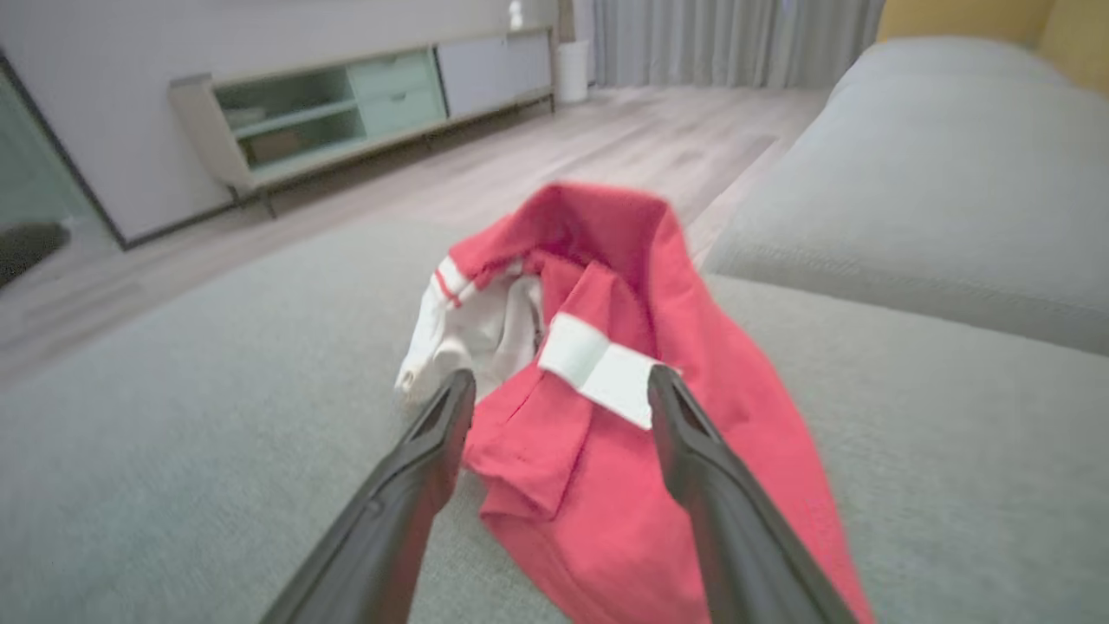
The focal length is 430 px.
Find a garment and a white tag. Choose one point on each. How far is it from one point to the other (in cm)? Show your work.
Garment: at (583, 516), depth ≈ 14.7 cm
White tag: at (606, 369), depth ≈ 17.8 cm
Gap across the image ≈ 5.1 cm
Depth gap = 17.8 − 14.7 = 3.1 cm
Total distance = √(gap across the image² + depth gap²) = √(5.1² + 3.1²) = 6.0 cm
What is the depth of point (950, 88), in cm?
77.9
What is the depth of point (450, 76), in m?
2.032
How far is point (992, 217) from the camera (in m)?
0.386
